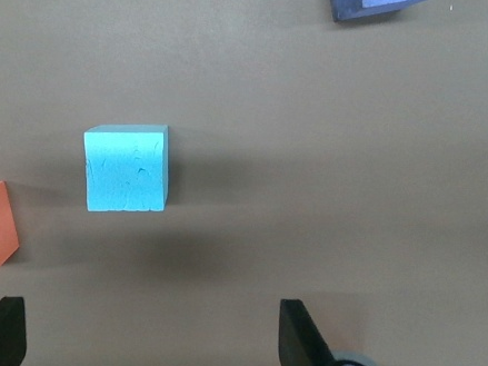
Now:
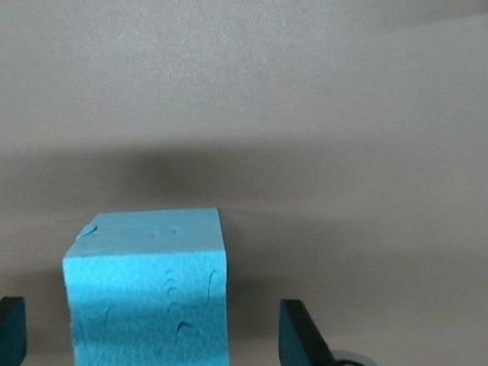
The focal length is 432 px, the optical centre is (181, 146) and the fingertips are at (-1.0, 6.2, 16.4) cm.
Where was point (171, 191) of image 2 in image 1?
[143, 114]
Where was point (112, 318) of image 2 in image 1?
[106, 164]
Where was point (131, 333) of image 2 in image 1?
[115, 171]
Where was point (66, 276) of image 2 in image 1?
[85, 141]
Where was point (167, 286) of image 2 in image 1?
[134, 149]
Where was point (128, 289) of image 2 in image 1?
[114, 149]
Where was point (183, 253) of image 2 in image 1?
[143, 133]
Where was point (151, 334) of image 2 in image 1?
[125, 173]
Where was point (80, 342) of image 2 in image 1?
[90, 175]
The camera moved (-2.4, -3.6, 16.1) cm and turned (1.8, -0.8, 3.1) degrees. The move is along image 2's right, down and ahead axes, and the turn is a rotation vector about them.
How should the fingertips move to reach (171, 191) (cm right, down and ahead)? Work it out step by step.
Match in image 1: (143, 114)
Lens distortion: small
With the camera's turn undone = (143, 114) rotated by (-1.8, 0.8, -3.1) degrees = (148, 130)
Disparity in y = 130 - 191 = -61 px
Pixels from centre = 130 - 146 = -16 px
Depth = (focal length · move down - pixels from centre · move ahead) / disparity = (432 · (-3.6) - (-16) · 16.1) / (-61) = (-1555.2 - (-257.6)) / (-61) = -1297.6 / (-61) = 21.3 cm
Right of the camera = (x - centre x) · depth / focal length = (171 - 181) · 21.3 / 432 = -0.5 cm
Down from the camera = (y - centre y) · depth / focal length = (191 - 146) · 21.3 / 432 = 2.2 cm
From the fingertips = (right, down, depth) - fingertips = (-0.5, 2.2, 21.3) - (-1.0, 6.2, 16.4) = (0.5, -4.0, 4.9) cm
Between the fingers? no
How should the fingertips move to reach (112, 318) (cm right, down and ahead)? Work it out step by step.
Match in image 1: (106, 164)
Lens distortion: small
With the camera's turn undone = (106, 164) rotated by (-1.8, 0.8, -3.1) degrees = (114, 181)
Disparity in y = 181 - 318 = -137 px
Pixels from centre = 181 - 146 = 35 px
Depth = (focal length · move down - pixels from centre · move ahead) / disparity = (432 · (-3.6) - 35 · 16.1) / (-137) = (-1555.2 - 563.5) / (-137) = -2118.7 / (-137) = 15.5 cm
Right of the camera = (x - centre x) · depth / focal length = (112 - 181) · 15.5 / 432 = -2.5 cm
Down from the camera = (y - centre y) · depth / focal length = (318 - 146) · 15.5 / 432 = 6.2 cm
From the fingertips = (right, down, depth) - fingertips = (-2.5, 6.2, 15.5) - (-1.0, 6.2, 16.4) = (-1.5, 0.0, -0.9) cm
Between the fingers? yes
